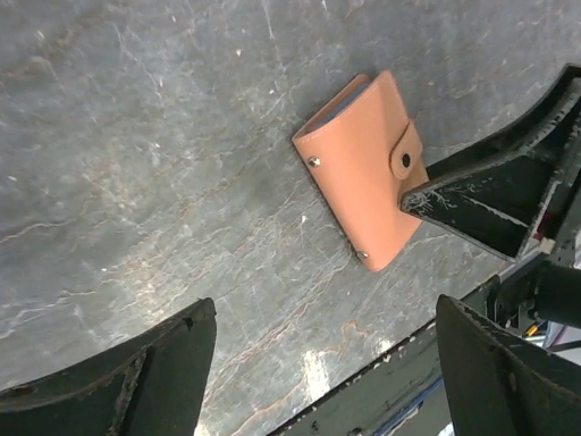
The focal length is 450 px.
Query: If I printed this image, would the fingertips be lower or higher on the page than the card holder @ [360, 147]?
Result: lower
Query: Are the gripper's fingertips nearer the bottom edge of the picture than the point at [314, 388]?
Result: no
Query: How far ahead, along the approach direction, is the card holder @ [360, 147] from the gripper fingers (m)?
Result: 0.135
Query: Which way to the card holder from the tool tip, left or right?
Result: right
